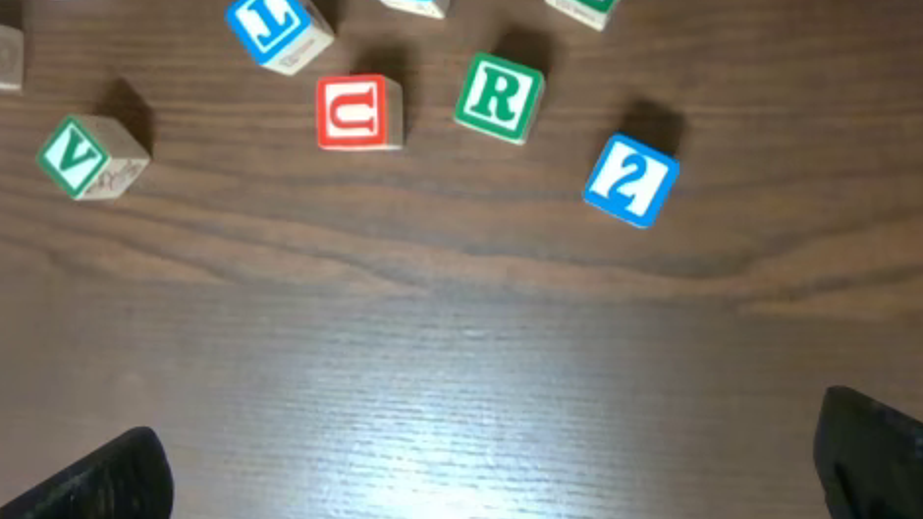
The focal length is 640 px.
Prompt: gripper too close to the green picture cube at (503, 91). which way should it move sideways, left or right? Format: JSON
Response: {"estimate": "left"}

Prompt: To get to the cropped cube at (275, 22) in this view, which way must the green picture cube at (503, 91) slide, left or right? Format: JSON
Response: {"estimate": "left"}

